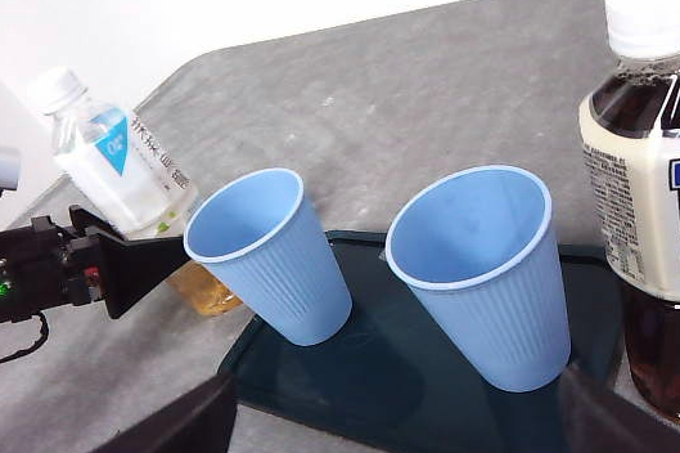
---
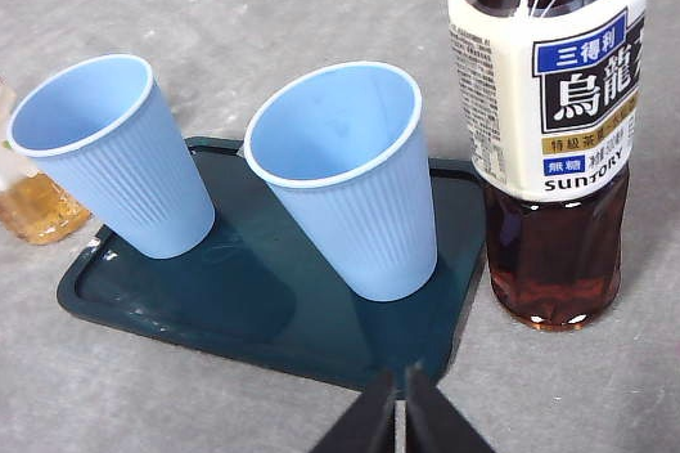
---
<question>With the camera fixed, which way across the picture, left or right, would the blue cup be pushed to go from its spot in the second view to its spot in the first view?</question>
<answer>right</answer>
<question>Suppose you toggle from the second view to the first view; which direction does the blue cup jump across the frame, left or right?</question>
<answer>right</answer>
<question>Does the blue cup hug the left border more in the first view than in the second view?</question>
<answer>no</answer>
